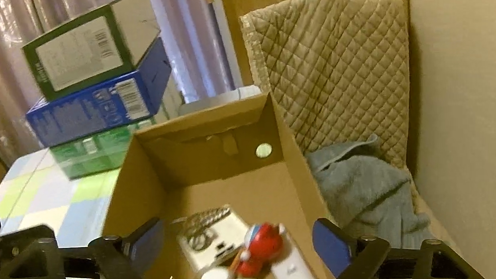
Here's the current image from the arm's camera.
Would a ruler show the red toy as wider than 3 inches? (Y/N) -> N
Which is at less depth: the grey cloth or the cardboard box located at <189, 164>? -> the cardboard box
